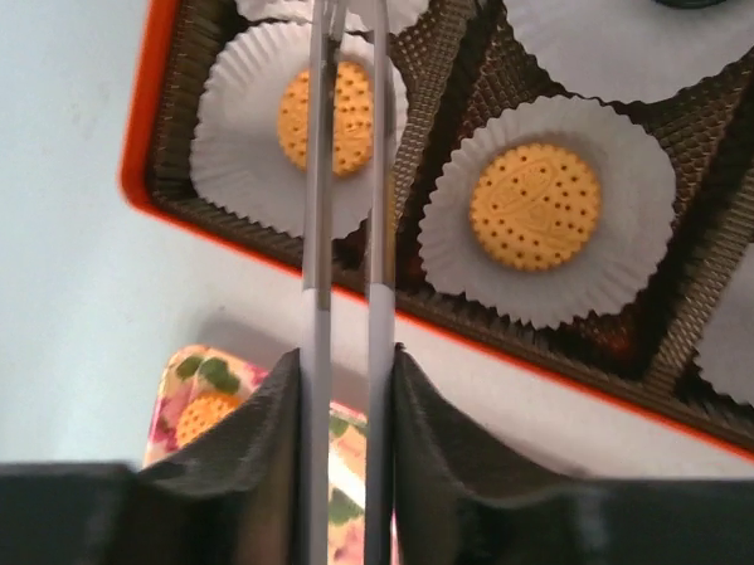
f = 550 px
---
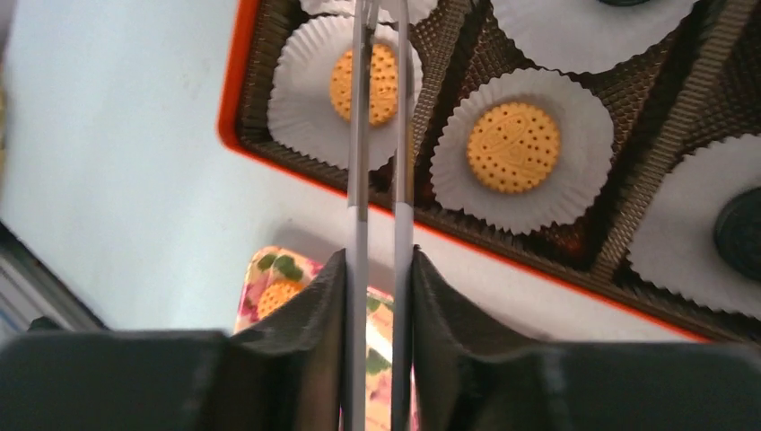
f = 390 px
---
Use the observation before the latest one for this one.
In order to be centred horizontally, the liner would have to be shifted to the left.
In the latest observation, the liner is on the right.
